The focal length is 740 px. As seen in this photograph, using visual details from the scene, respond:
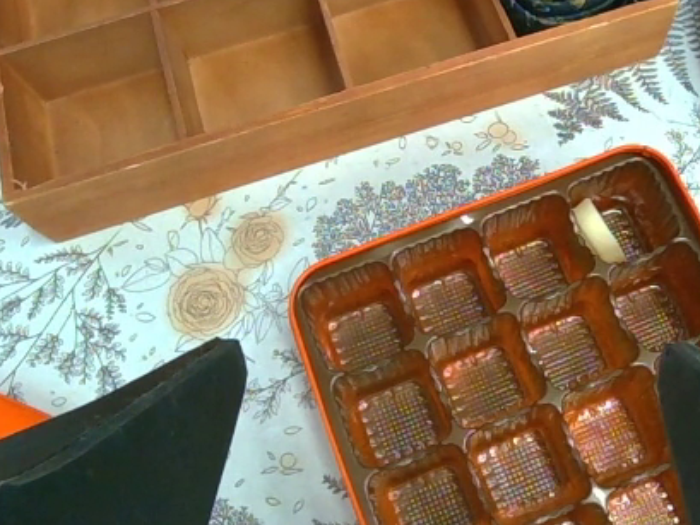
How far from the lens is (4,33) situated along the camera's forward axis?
42.1 cm

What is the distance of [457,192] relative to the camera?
0.387 metres

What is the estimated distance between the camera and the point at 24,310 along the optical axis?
15.86 inches

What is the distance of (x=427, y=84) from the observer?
364 mm

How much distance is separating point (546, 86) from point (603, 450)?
0.198m

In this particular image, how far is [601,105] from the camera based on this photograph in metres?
0.390

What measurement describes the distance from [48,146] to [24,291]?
0.081 metres

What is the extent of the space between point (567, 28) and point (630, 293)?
0.136 metres

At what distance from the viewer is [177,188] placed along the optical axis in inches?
15.55

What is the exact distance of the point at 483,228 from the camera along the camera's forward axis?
32.9cm

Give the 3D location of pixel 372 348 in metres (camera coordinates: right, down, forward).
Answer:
(0.012, 0.041, 0.360)

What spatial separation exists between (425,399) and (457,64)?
164 mm

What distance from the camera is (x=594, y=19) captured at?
354mm

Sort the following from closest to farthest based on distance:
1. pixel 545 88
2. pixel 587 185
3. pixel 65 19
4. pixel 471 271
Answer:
pixel 587 185 < pixel 471 271 < pixel 545 88 < pixel 65 19

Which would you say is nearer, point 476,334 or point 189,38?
point 476,334

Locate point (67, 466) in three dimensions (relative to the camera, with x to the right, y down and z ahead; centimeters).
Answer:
(-3.1, 2.3, 8.9)

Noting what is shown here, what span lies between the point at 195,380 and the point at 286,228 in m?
0.270

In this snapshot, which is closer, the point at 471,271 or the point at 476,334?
the point at 476,334

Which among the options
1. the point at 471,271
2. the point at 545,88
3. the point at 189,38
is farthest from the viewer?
the point at 189,38

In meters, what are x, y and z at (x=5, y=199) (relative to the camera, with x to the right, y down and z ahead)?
(-0.158, -0.030, 0.370)

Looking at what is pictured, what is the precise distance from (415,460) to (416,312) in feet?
0.234

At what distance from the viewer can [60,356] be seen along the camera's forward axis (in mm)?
391

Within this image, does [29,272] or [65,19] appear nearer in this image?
[29,272]
